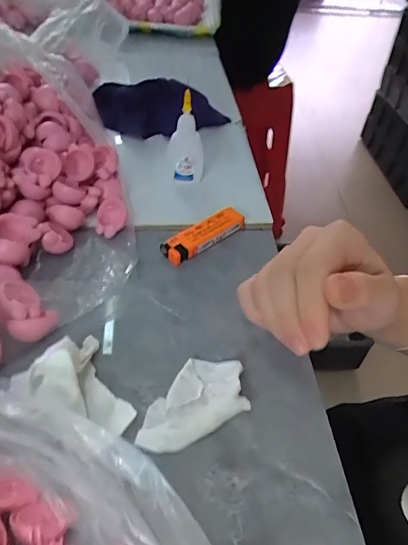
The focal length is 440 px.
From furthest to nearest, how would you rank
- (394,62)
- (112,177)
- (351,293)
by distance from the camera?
(394,62)
(112,177)
(351,293)

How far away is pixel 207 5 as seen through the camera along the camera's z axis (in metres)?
0.88

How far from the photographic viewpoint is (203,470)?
0.818 feet

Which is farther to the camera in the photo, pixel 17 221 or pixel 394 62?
pixel 394 62

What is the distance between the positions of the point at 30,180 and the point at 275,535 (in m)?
0.31

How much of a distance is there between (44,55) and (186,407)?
1.365 ft

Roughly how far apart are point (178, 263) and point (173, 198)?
0.569 feet

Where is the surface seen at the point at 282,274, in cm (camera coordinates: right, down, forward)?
(4.3, 0.1, 24.0)

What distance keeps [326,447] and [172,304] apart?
14.6 cm

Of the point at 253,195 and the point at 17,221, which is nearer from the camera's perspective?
the point at 17,221

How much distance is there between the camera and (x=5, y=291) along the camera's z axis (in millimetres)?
285

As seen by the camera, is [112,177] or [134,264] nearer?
[134,264]

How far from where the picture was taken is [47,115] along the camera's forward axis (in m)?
0.41

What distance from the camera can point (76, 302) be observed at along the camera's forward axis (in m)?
0.32

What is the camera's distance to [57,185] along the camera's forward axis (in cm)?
36.0

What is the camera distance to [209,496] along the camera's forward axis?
0.24 meters

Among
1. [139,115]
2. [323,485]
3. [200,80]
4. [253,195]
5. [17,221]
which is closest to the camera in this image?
[323,485]

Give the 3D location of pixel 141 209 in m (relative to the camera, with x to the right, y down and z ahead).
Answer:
(-0.073, -0.073, 0.504)

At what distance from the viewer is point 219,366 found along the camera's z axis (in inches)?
11.64

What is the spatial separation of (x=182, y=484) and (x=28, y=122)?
0.34 meters

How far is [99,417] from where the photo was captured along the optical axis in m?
0.26

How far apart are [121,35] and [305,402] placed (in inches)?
25.52

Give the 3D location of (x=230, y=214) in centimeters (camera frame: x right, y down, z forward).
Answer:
(2.4, -5.1, 39.2)
